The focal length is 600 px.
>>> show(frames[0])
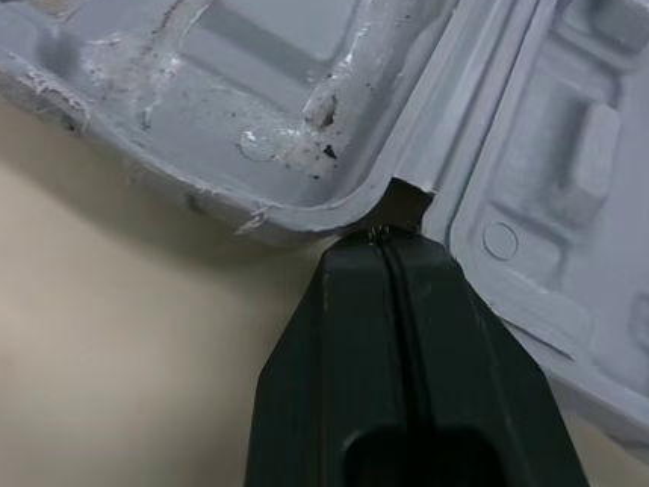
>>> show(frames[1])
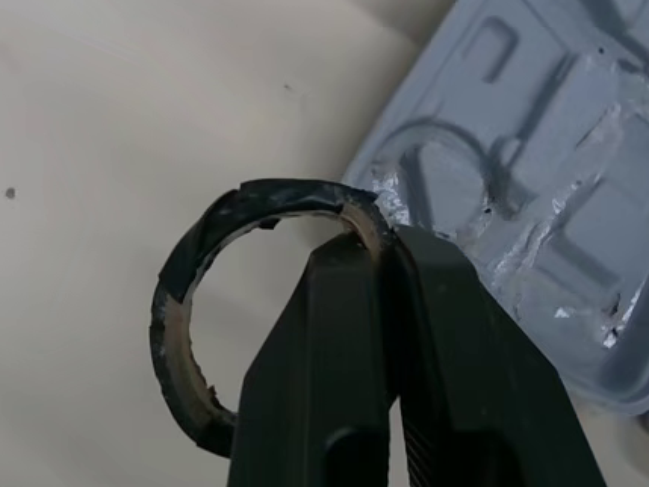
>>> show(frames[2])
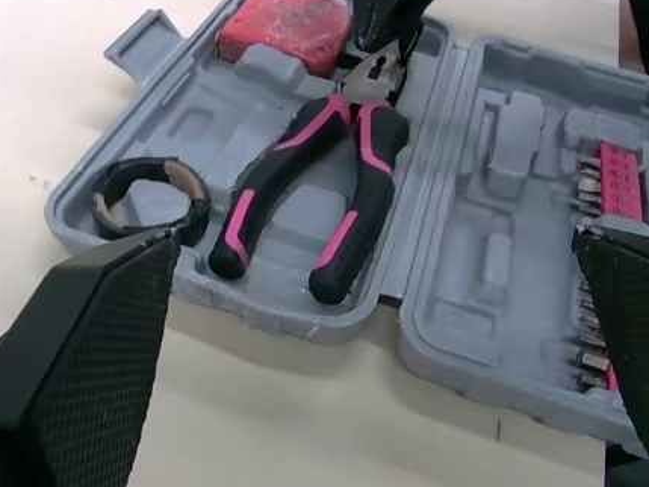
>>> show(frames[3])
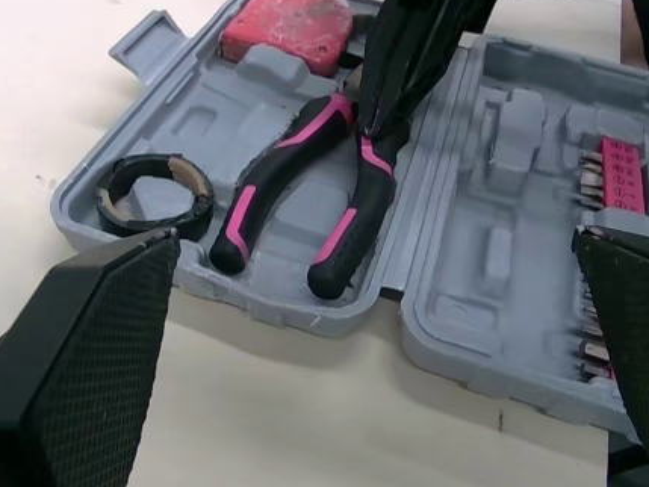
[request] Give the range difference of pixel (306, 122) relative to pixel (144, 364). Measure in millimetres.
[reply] Around 156 millimetres.
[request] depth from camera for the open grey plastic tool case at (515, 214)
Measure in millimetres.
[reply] Around 233 millimetres.
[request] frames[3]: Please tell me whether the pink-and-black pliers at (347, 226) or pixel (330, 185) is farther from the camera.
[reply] Pixel (330, 185).
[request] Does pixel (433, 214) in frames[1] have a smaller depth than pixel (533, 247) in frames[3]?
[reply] Yes.
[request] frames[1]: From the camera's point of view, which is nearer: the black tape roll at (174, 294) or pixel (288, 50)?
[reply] The black tape roll at (174, 294).
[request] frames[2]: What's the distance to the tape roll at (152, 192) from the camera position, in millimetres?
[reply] Around 224 millimetres.
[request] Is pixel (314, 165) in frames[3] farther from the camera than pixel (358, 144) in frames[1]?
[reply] Yes.
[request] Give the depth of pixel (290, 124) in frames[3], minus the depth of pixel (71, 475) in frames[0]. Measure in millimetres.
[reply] 157 millimetres.
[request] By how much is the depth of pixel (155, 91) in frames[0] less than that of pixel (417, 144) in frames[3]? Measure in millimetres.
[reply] 142 millimetres.
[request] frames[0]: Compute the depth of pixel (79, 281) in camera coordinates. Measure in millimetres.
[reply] Around 101 millimetres.
